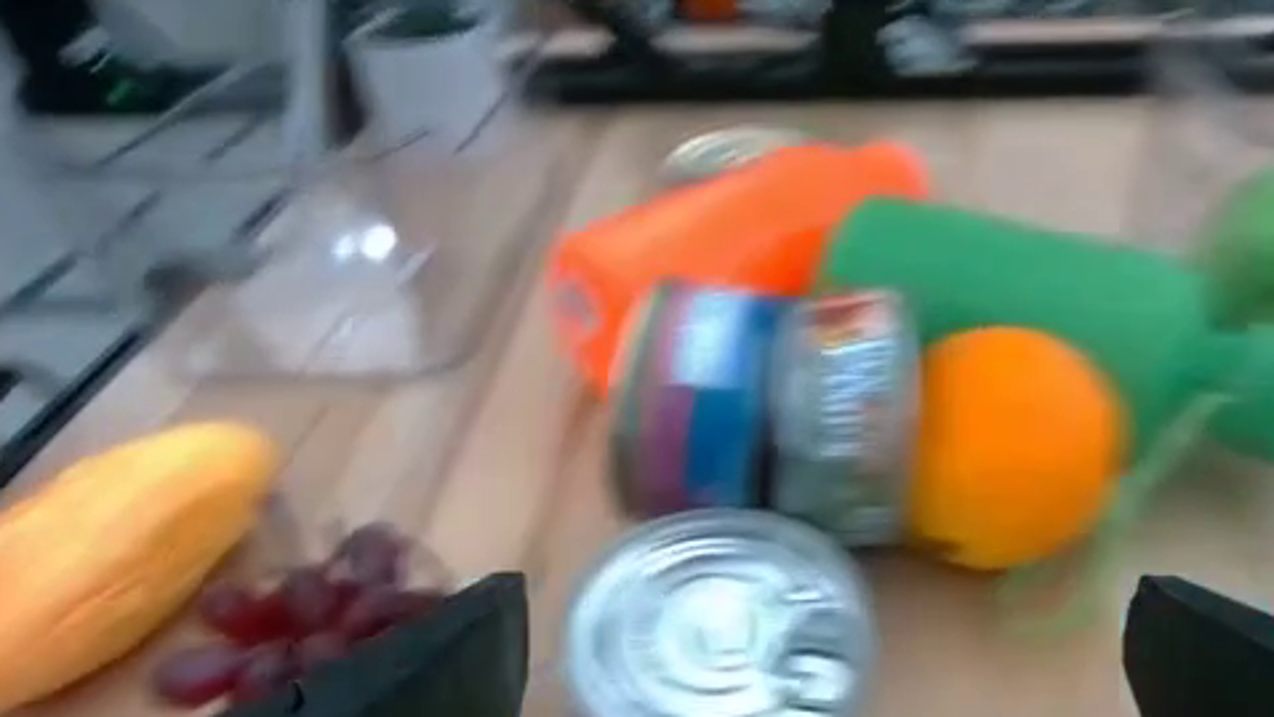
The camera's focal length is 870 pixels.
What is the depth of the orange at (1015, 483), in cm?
27.1
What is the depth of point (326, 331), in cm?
40.8
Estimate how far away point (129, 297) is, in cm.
44.9
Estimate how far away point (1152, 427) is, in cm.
27.7
